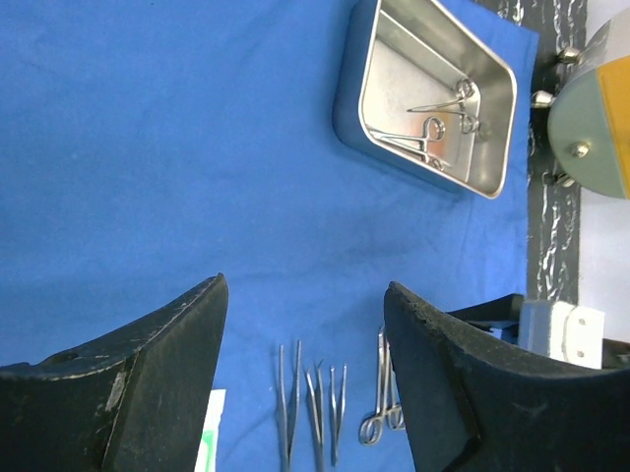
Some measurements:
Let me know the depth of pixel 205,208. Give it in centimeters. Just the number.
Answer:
28.6
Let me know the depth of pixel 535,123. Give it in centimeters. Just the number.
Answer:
58.3
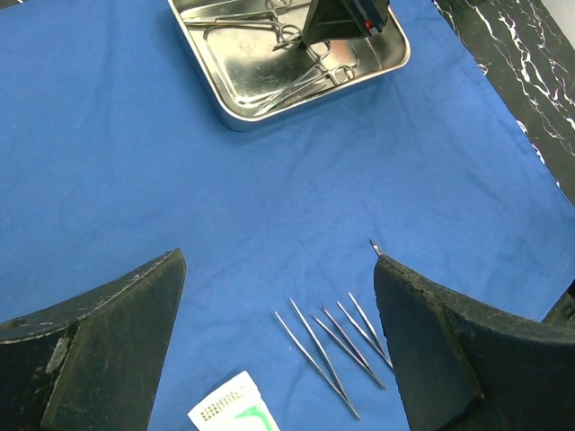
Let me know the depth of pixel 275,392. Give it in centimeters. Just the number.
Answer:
32.3
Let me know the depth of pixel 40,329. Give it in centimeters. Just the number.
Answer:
6.9
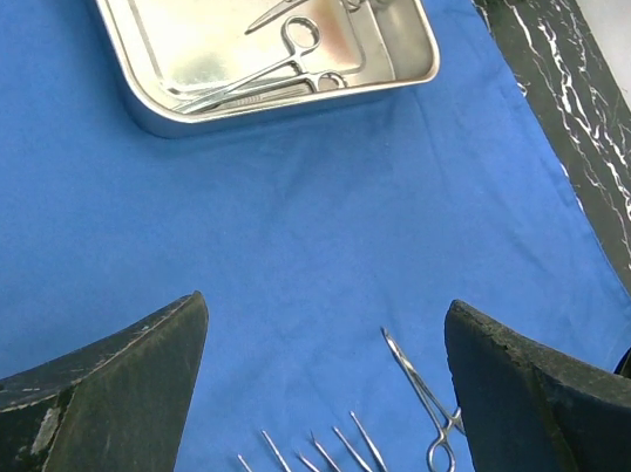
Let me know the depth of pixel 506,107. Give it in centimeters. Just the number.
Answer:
45.8
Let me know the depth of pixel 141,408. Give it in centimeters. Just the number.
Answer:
10.0
